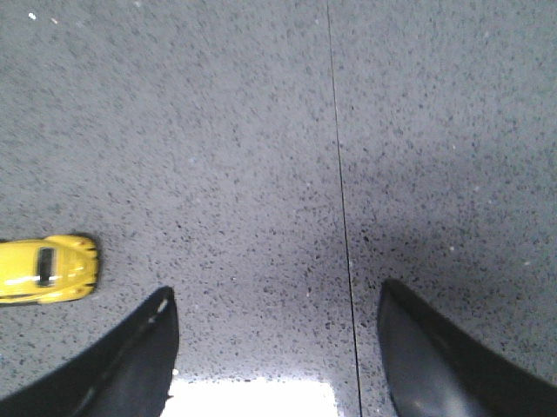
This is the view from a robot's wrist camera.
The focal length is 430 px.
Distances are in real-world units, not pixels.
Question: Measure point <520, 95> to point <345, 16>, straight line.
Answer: approximately 14.0 centimeters

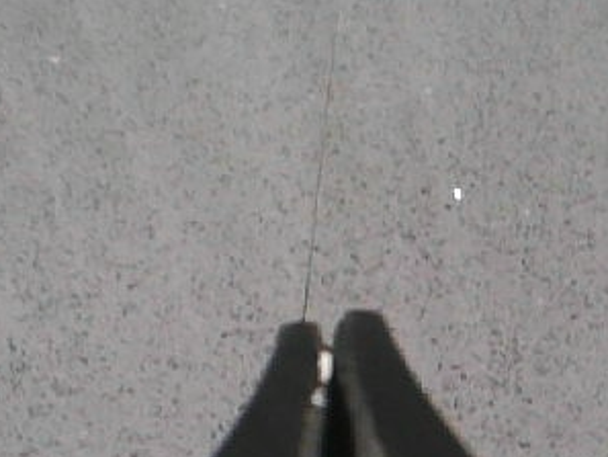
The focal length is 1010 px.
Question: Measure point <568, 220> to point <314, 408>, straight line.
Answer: approximately 36.3 centimeters

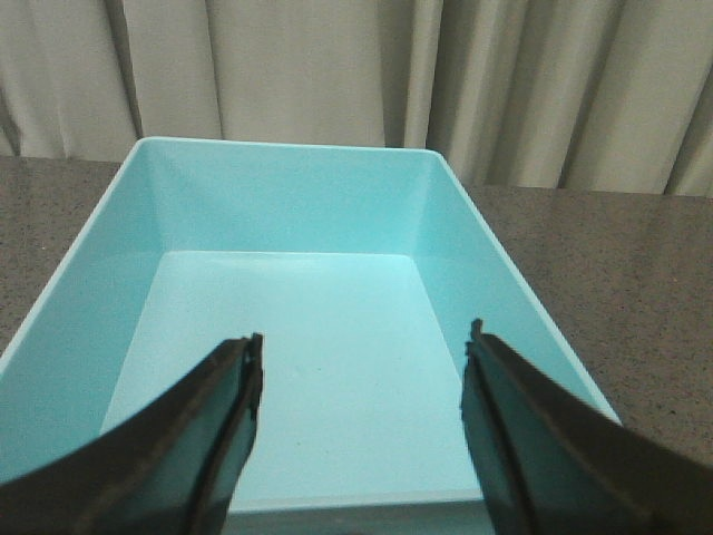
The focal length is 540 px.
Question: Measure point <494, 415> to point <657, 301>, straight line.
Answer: approximately 44.2 centimeters

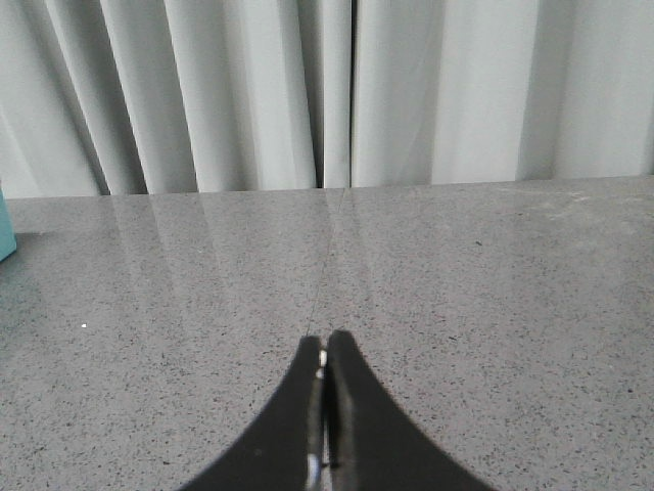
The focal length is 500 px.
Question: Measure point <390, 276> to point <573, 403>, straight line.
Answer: approximately 21.0 centimeters

